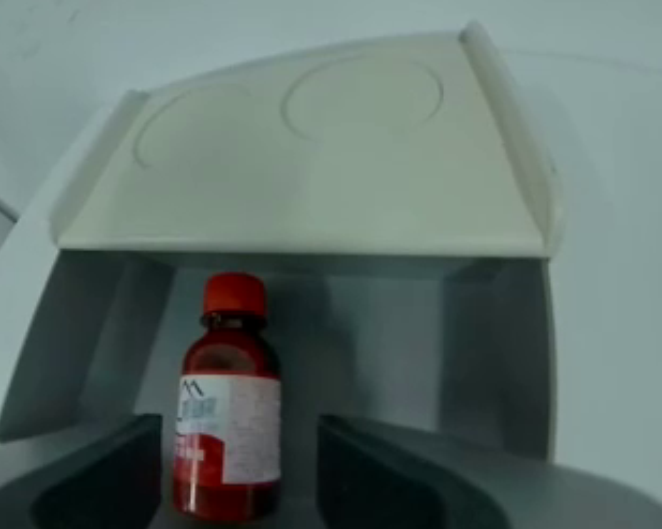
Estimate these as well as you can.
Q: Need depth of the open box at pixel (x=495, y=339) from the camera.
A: approximately 14.8 centimeters
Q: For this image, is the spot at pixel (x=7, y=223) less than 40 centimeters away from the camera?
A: no
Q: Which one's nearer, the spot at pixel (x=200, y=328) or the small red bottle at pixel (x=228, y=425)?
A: the small red bottle at pixel (x=228, y=425)
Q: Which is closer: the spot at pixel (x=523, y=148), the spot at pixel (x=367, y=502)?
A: the spot at pixel (x=367, y=502)
